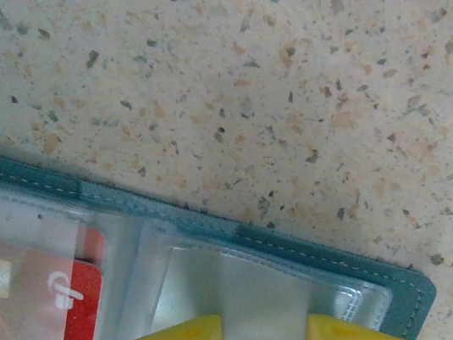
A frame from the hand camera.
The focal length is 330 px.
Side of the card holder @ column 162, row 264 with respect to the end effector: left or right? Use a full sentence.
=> Compared with the jaws, the card holder @ column 162, row 264 is off to the left.
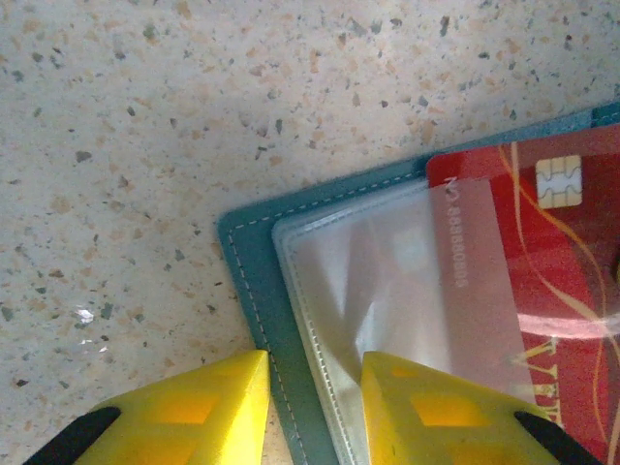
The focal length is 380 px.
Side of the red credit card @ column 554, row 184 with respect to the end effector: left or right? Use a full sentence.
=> Compared with the jaws, the red credit card @ column 554, row 184 is off to the right.
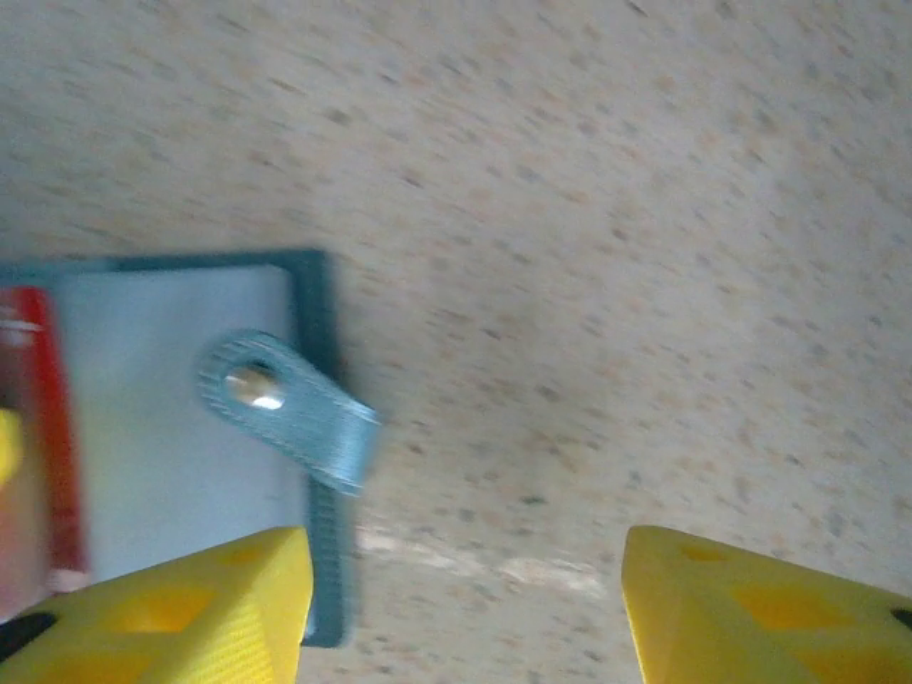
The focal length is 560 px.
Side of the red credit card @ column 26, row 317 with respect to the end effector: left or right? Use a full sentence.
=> Compared with the jaws, the red credit card @ column 26, row 317 is off to the left.
